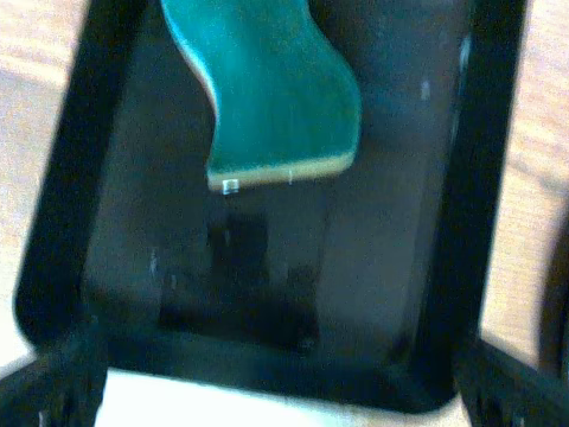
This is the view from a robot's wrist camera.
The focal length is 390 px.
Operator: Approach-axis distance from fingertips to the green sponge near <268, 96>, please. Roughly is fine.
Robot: Counting only the direction the gripper points, the green sponge near <268, 96> is ahead of the jaw tips by 10 centimeters.
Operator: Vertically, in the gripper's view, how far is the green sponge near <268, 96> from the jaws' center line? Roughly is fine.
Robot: The up/down move of the end effector in its own frame that lines it up with the green sponge near <268, 96> is 4 centimeters up.
